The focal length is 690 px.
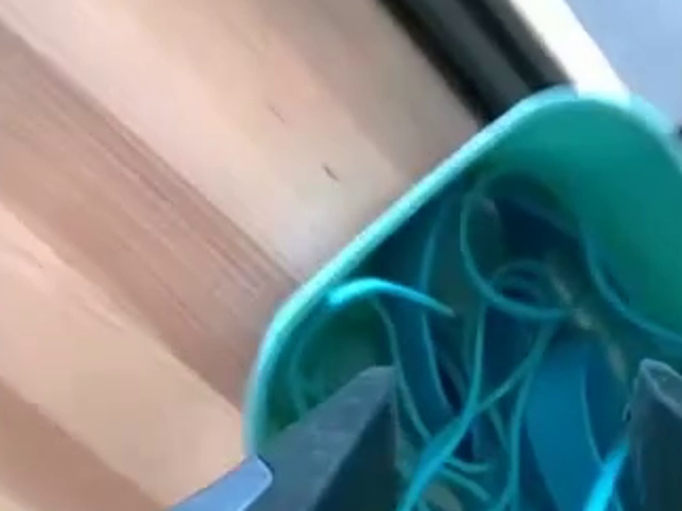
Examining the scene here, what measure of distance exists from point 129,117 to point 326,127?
0.04 meters

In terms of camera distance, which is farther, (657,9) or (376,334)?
(657,9)

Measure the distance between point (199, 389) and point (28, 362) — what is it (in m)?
0.04

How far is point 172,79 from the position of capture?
16.7 centimetres

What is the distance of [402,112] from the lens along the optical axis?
181 millimetres

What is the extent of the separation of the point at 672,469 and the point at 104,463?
0.418 feet

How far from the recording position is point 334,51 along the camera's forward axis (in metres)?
0.18

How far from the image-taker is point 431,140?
182 mm

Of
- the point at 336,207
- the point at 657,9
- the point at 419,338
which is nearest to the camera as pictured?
the point at 419,338

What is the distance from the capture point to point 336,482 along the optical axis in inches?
2.66

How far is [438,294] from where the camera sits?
6.28 inches

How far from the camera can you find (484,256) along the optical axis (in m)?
0.17

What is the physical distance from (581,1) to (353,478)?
125.5 cm

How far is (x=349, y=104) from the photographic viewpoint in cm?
17.7

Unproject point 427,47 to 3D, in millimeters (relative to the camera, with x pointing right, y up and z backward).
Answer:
(23, 54, -180)

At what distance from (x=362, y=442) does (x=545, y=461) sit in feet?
0.32

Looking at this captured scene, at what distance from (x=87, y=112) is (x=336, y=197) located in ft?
0.19

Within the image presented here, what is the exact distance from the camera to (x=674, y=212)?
13.9 cm

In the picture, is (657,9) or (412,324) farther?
(657,9)

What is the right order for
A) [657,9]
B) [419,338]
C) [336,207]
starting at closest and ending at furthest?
[419,338] → [336,207] → [657,9]

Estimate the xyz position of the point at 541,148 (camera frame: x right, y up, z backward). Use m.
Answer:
(0.043, 0.023, -0.144)

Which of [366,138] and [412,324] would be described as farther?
[366,138]

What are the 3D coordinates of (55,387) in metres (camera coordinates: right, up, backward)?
(-0.061, -0.029, -0.161)
